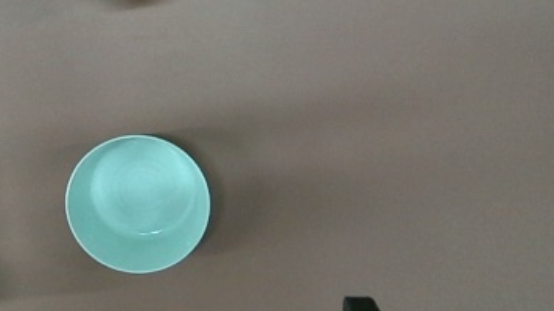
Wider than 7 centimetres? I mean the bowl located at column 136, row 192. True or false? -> True.
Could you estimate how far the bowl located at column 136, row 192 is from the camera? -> 53.1 centimetres.
